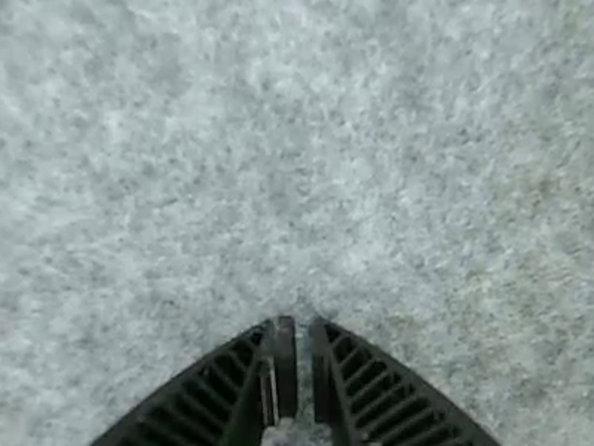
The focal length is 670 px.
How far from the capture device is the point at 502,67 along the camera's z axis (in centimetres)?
11.6

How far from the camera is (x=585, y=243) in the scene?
0.124m

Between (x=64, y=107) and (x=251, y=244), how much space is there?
38 millimetres

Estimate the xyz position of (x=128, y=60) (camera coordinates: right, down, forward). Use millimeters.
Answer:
(-27, -26, 111)

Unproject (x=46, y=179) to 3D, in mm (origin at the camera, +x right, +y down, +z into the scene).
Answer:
(-41, -7, 114)

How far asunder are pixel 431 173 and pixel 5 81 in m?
0.072

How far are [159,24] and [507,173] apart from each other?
0.065m

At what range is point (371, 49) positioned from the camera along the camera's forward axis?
0.113 m

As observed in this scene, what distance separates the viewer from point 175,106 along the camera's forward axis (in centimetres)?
11.3

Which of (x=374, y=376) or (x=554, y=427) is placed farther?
(x=554, y=427)

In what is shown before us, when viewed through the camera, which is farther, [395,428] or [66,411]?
[66,411]

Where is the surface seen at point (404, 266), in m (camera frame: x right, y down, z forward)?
(0.020, 0.008, 0.123)

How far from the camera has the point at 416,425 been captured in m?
0.096

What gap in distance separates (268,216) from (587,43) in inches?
2.47

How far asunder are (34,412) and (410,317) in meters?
0.070

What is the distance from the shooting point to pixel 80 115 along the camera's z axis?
0.368 feet

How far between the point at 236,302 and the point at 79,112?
0.137ft

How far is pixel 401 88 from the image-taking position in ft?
0.378

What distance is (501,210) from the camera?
12.2 centimetres

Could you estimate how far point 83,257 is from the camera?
4.63 inches
